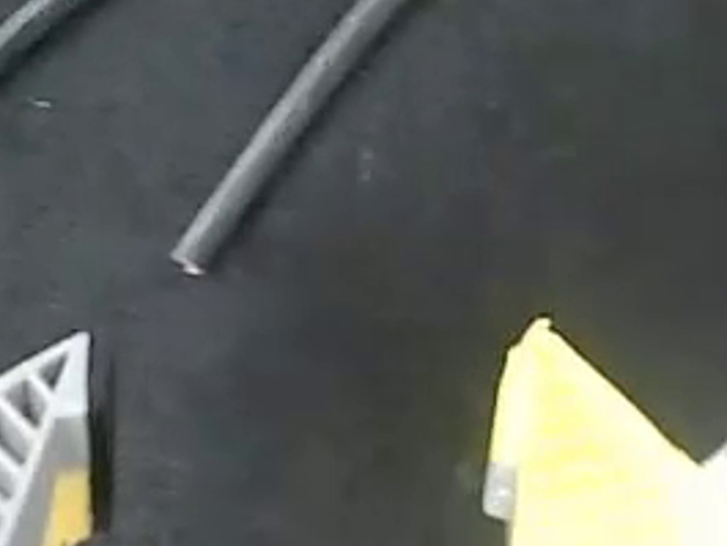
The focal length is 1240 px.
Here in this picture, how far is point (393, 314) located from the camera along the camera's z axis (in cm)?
17.1

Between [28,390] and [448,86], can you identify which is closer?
[28,390]

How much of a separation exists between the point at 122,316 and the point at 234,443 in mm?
23

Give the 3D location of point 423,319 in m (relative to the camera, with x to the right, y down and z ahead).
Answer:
(0.008, 0.006, 0.171)

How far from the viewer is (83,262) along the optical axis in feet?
0.549

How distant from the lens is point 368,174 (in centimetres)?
17.1

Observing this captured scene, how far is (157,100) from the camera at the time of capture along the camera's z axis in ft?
0.553

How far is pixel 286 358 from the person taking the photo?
0.170 metres

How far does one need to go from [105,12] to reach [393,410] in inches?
2.64

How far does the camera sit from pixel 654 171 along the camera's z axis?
0.175m

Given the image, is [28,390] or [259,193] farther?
[259,193]

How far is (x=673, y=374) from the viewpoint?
174 millimetres

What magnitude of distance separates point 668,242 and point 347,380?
0.046m

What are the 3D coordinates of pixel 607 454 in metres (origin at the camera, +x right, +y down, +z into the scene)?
(0.021, 0.016, 0.116)

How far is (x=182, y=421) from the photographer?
16.8 cm

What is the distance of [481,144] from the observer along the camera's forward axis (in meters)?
0.173

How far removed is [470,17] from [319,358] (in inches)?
2.00

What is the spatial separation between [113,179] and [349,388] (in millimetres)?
43

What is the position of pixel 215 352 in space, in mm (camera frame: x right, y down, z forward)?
(-20, 11, 169)
